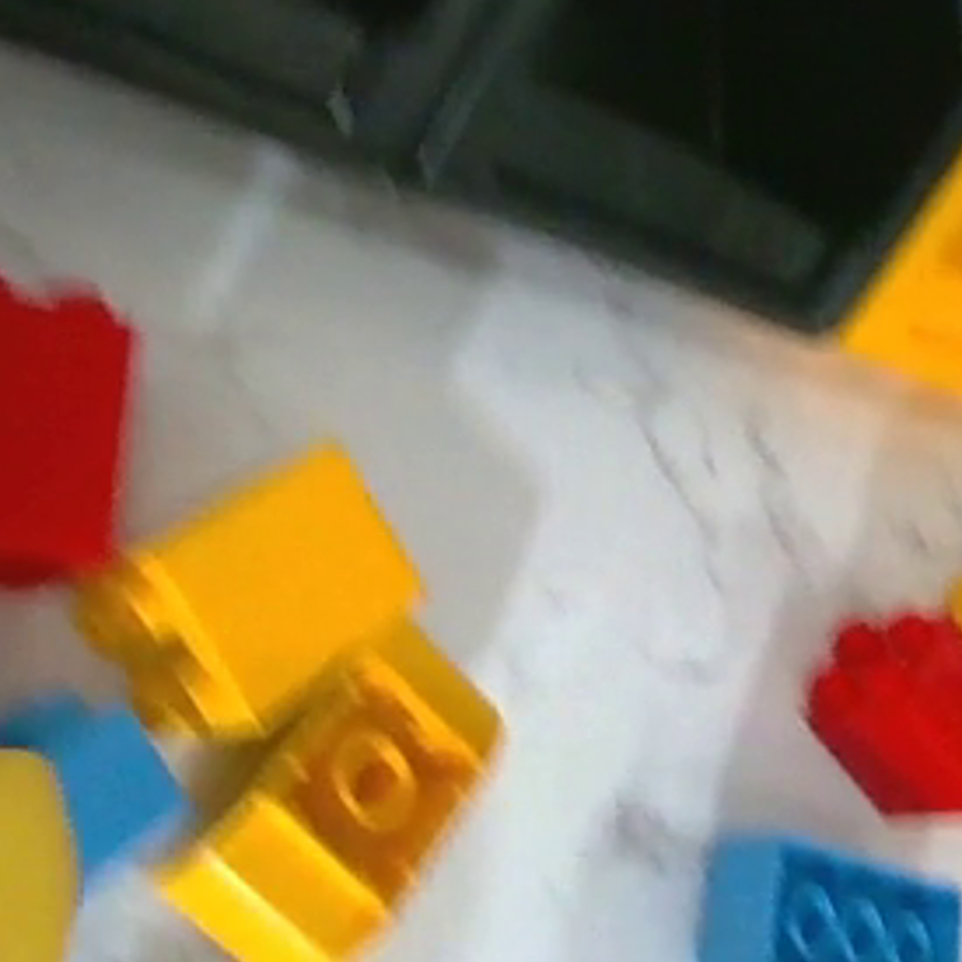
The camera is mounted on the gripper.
- Counting sideways only, which of the yellow brick at pixel (222, 617) or the blue brick at pixel (806, 918) sits farther from the right side of the frame?
[A] the blue brick [B] the yellow brick
- [B]
- If the gripper drifted off the yellow brick at pixel (222, 617) and ended up over the blue brick at pixel (806, 918), which way did it drift, right or left?
[A] left [B] right
- [B]
